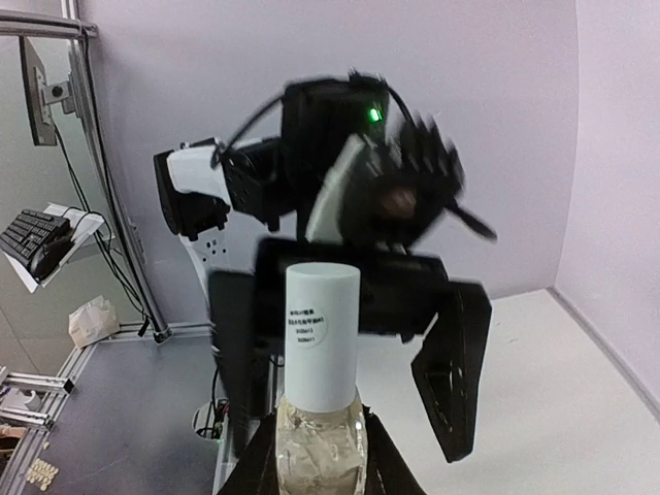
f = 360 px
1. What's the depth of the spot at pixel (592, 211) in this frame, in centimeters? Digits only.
66.3
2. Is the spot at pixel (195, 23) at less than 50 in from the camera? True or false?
True.
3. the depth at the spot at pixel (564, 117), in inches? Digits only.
25.6
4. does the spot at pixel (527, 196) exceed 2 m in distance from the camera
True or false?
False.
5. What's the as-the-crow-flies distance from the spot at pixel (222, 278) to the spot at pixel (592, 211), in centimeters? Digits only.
85.3
